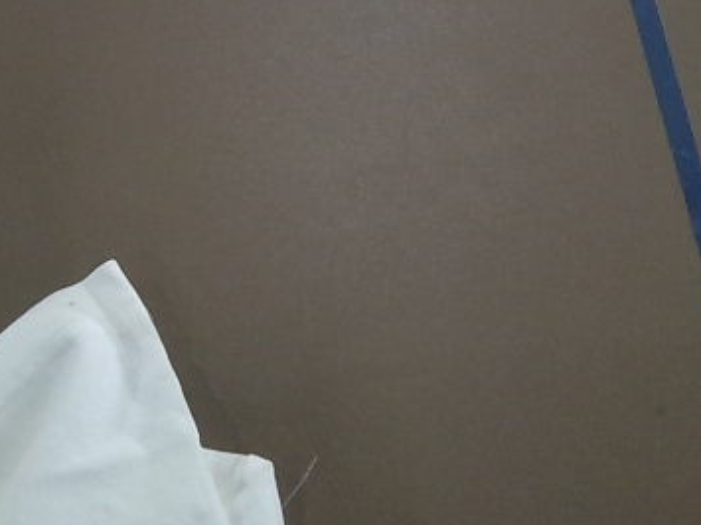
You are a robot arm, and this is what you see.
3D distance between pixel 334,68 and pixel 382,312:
101mm
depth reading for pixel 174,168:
341mm
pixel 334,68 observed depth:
359mm
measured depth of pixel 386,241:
338mm
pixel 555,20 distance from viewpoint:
373mm
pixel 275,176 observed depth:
343mm
